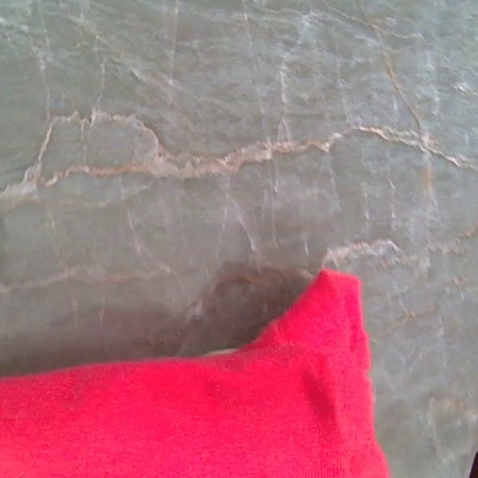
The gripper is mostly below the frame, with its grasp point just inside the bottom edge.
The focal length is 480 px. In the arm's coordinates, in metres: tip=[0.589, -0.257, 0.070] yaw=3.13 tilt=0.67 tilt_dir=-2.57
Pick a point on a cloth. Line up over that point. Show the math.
Cloth: pixel (226, 472)
Going straight down, the gripper lands at: (198, 453)
Gap right in the image ≈ 0.006 m
Gap up in the image ≈ -0.005 m
Image right, in the arm's axes = (cos(yaw), sin(yaw)) = (cos(3.13), sin(3.13)) = (-1.000, 0.012)
Image up, in the arm's axes = (-sin(yaw), cos(yaw)) = (-0.012, -1.000)
Move = gap right × image right + gap up × image up = 0.006 × (-1.000, 0.012) + (-0.005) × (-0.012, -1.000) = (-0.006, 0.005) m
New position = tip + move = (0.589, -0.257) + (-0.006, 0.005) = (0.583, -0.252) m
Distance to move = √((-0.006)² + 0.005²) = 0.008 m
Lined up to begin with (within 0.02 m)? 0.008 < 0.02, so yes
